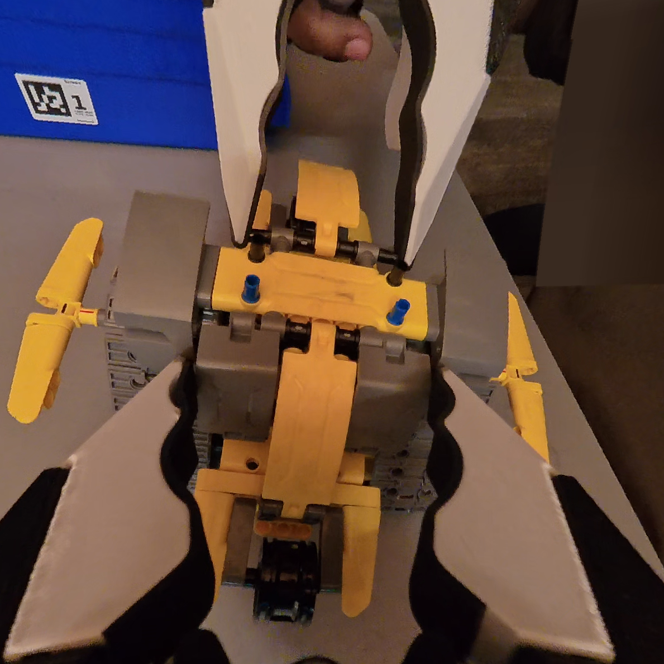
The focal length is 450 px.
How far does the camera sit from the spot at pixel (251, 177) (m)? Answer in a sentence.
The spot at pixel (251, 177) has a depth from the camera of 0.154 m.
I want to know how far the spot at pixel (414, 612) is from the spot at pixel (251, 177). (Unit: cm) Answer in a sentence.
The straight-line distance between the spot at pixel (414, 612) and the spot at pixel (251, 177) is 13.3 cm.
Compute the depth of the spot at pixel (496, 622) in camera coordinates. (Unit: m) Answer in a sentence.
Seen from the camera, the spot at pixel (496, 622) lies at a depth of 0.058 m.
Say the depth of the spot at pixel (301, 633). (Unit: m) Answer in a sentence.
In this image, the depth of the spot at pixel (301, 633) is roughly 0.195 m.
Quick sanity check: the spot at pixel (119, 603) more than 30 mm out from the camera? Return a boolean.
True
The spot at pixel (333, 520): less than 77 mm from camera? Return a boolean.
False
